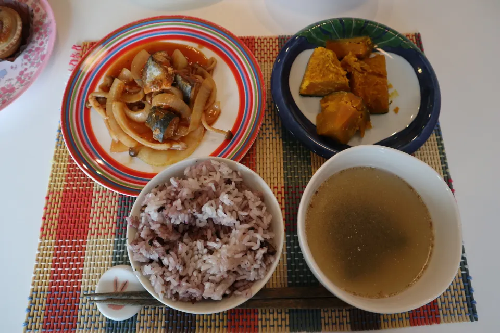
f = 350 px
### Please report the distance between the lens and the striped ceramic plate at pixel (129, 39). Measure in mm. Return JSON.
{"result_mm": 373}

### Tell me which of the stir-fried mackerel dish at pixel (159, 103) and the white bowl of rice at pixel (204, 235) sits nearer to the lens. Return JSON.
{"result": "white bowl of rice"}

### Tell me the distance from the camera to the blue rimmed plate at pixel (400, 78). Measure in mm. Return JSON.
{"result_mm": 353}

